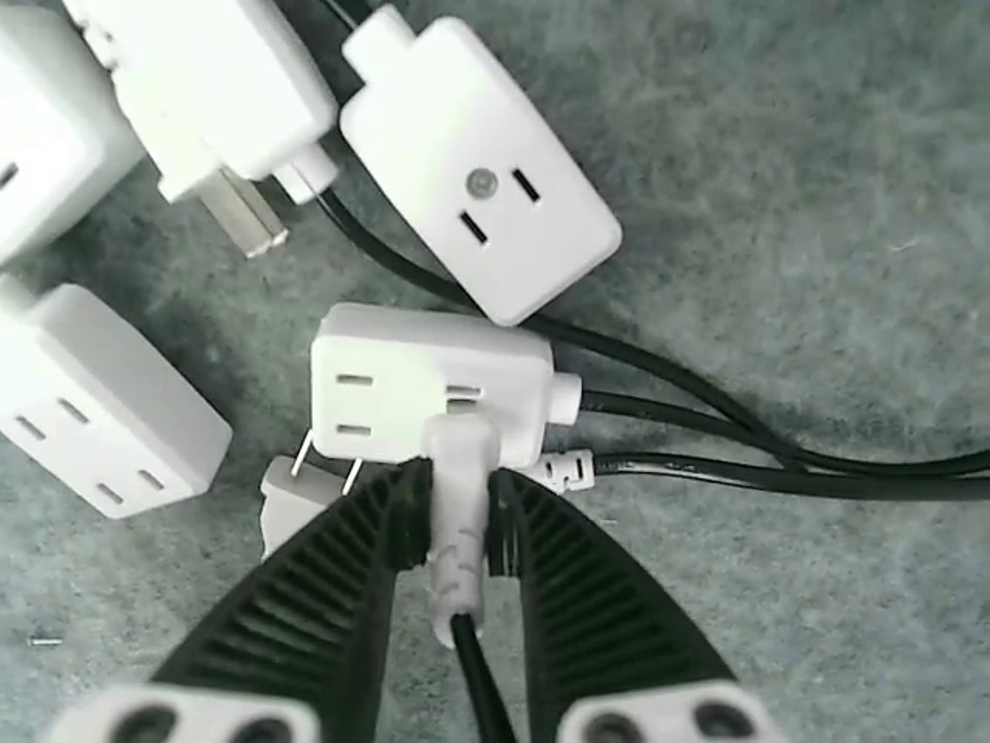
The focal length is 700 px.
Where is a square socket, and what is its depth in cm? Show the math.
Pixel: (95, 395)
Opposite edges: (39, 464), (142, 336)
Span in the image = √((142 − 39)² + (464 − 336)²) = 164 px
Physical span ≈ 3.7 cm
Distance from the camera = focal length × physical span ÷ span in the image = 700 × 3.7 ÷ 164 = 15.8 cm
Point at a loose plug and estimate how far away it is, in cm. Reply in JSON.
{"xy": [297, 493], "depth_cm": 16.9}
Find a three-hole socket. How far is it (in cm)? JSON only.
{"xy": [478, 186], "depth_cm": 12.7}
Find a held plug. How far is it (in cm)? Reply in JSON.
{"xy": [463, 451], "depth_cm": 13.5}
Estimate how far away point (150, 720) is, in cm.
7.2
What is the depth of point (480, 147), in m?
0.12
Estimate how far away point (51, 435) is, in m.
0.15
